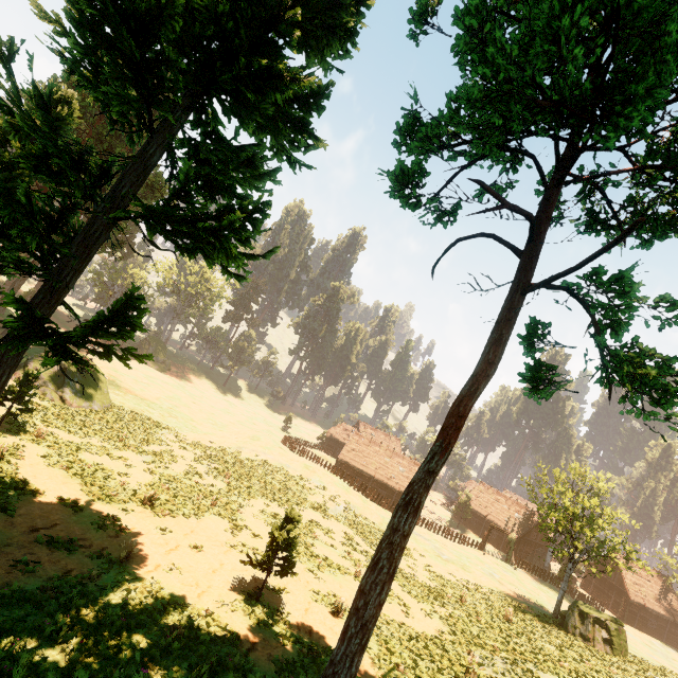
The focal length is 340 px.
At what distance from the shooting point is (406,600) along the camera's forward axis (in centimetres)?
1998

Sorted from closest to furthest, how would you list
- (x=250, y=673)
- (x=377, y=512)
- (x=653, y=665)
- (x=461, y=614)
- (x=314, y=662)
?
1. (x=250, y=673)
2. (x=314, y=662)
3. (x=461, y=614)
4. (x=653, y=665)
5. (x=377, y=512)

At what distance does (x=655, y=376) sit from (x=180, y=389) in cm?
5791

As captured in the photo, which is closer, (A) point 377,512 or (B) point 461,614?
(B) point 461,614

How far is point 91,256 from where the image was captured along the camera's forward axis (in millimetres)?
11047

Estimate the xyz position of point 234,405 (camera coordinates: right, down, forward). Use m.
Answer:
(-20.43, 12.96, 66.38)

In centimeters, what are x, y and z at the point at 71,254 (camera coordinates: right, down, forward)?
(-828, -261, 1049)

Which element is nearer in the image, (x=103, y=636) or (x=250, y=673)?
(x=103, y=636)

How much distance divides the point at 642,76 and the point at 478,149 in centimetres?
317

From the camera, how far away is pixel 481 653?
16.3 meters

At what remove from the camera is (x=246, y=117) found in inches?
440

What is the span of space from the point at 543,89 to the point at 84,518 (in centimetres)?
2121

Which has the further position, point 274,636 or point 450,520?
point 450,520

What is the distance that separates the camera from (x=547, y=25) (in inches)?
310

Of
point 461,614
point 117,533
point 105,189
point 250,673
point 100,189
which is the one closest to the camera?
point 250,673

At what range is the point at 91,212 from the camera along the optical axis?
10.5m

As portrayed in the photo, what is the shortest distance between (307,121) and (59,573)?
56.9 ft

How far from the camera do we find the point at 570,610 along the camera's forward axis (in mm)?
25516

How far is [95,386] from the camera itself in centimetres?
3069

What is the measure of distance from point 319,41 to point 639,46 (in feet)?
36.4

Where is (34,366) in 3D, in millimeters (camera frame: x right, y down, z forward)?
(-24861, 2205, 27672)

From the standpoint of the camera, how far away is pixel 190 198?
10.2 meters

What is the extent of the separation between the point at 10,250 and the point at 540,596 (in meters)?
52.6
